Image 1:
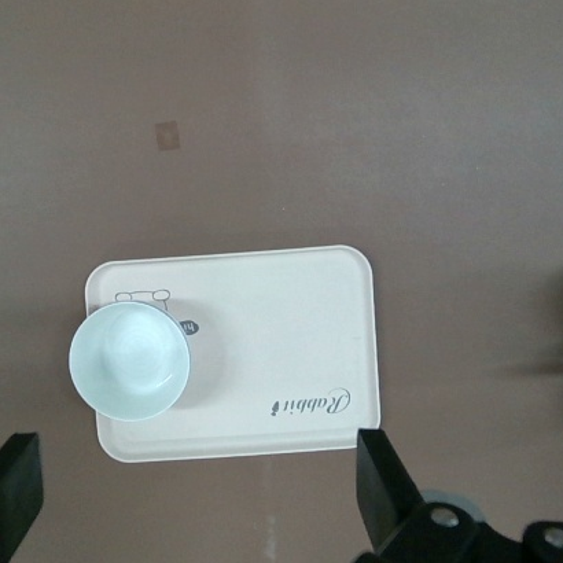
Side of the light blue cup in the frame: left.
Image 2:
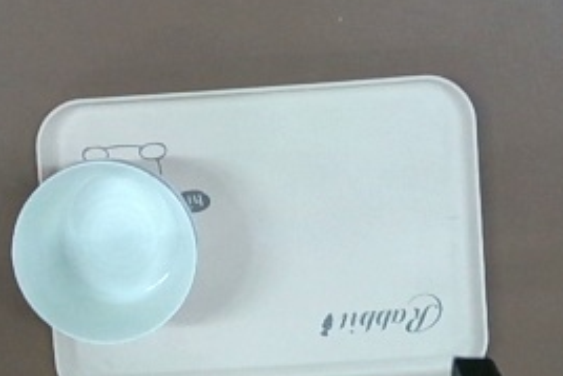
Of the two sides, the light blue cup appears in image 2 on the left.
